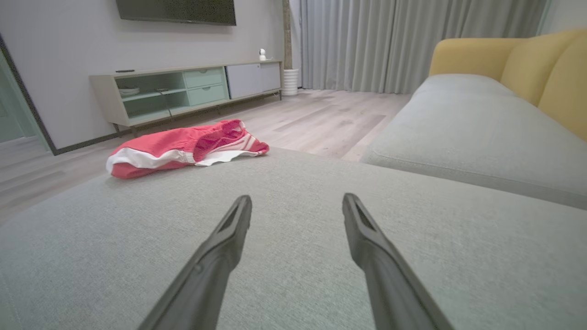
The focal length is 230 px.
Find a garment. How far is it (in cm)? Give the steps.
Position in the image: (198, 145)
Endpoints: (107, 161), (252, 136)
Size in the image = √((252 − 107)² + (161 − 136)²) = 147 px
True size ≈ 26.5 cm
Depth = focal length × true size / size in the image = 230 × 26.5 / 147 = 41.5 cm
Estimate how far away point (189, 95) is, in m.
2.030
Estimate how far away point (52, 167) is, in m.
1.423
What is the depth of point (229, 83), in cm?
232.0
